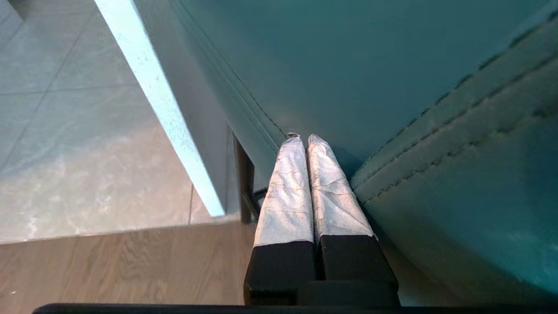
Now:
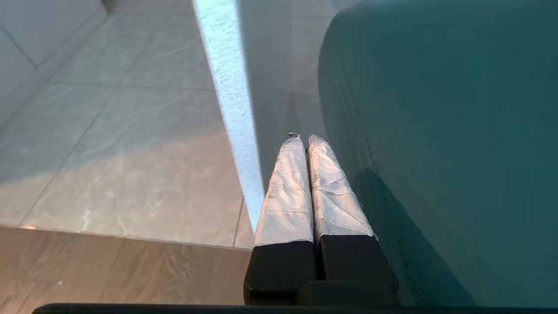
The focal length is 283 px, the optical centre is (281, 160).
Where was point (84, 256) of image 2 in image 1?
[36, 262]
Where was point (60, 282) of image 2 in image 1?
[13, 292]
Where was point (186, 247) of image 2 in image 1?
[143, 232]
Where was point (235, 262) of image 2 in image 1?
[191, 237]
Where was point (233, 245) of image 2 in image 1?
[189, 222]
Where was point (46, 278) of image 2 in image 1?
out of view
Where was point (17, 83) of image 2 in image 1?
out of view
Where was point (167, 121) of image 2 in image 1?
[106, 119]
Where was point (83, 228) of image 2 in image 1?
[31, 236]
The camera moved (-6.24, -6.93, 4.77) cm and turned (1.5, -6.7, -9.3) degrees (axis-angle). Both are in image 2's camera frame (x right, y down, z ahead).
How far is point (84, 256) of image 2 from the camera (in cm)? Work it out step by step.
In image 1: (36, 262)
Lens distortion: too large to triangulate
Estimated depth ≈ 74.0 cm
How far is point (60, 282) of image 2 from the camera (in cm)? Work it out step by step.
In image 1: (13, 292)
Lens distortion: too large to triangulate
Estimated depth ≈ 70.2 cm
